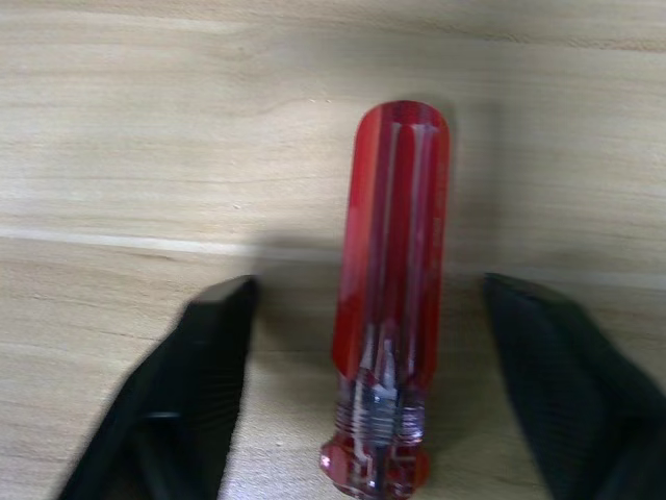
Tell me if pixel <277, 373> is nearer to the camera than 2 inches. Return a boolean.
false
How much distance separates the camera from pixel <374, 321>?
roughly 3.3 inches
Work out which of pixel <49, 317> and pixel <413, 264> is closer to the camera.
pixel <413, 264>
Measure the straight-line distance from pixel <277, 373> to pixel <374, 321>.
roughly 1.2 inches
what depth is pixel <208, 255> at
roughly 4.3 inches
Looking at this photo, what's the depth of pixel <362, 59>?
roughly 4.4 inches
